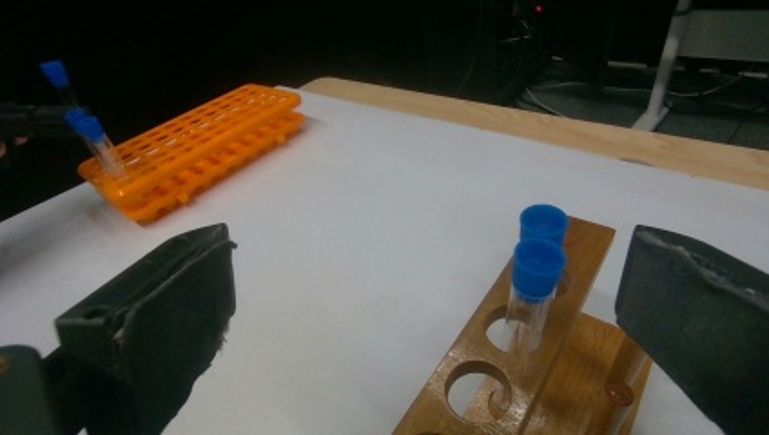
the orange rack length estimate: 23.7 cm.
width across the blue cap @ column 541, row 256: 1.5 cm.
